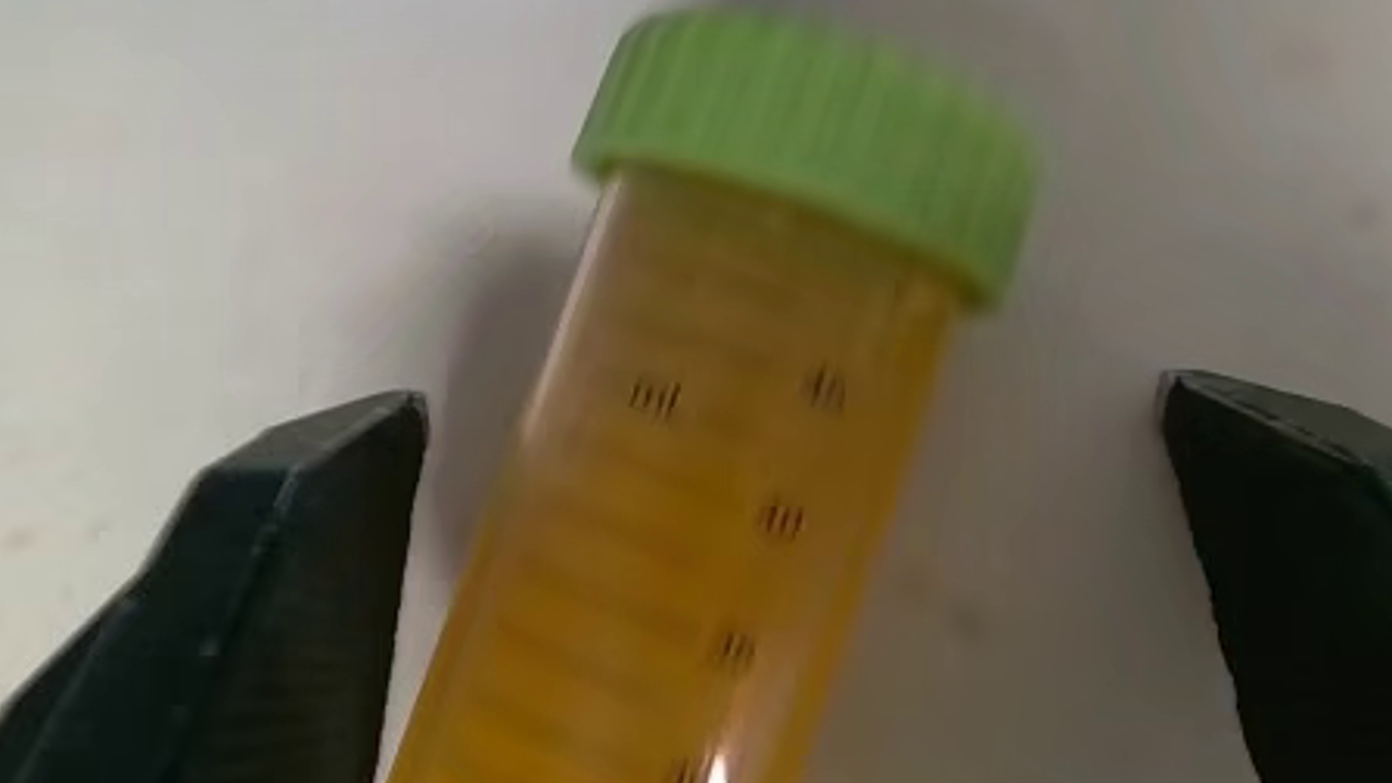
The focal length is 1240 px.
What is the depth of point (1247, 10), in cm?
10.8
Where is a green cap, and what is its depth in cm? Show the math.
Pixel: (815, 141)
Opposite edges: (609, 65), (1030, 206)
Size in pixels = √((1030 − 609)² + (206 − 65)²) = 444 px
Physical size ≈ 3.4 cm
Depth = focal length × physical size ÷ size in pixels = 1240 × 3.4 ÷ 444 = 9.5 cm
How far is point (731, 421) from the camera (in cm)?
8.9
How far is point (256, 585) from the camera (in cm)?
6.8
